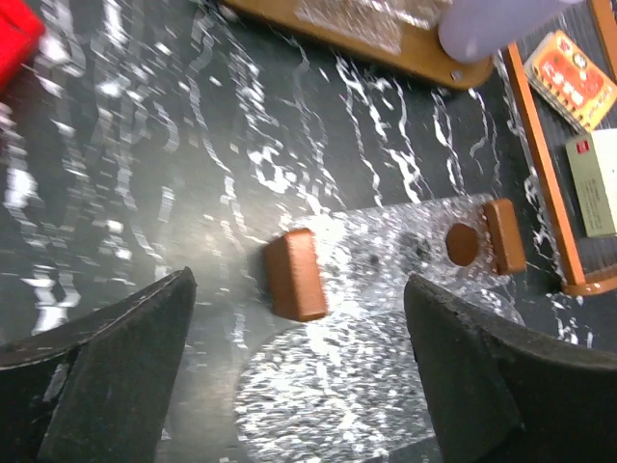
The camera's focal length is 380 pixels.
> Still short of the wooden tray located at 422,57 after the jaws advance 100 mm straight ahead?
yes
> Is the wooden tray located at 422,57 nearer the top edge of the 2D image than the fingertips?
yes
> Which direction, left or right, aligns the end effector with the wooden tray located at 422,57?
right
